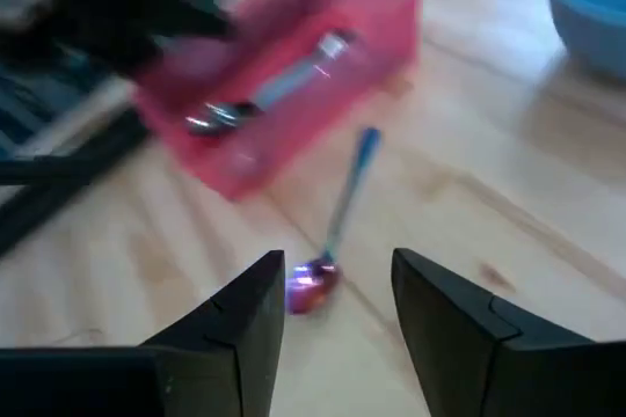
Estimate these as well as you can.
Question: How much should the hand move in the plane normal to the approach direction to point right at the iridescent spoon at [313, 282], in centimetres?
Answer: left by 0.9 cm, down by 8.5 cm

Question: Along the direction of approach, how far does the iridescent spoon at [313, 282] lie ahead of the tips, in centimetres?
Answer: about 12.8 cm

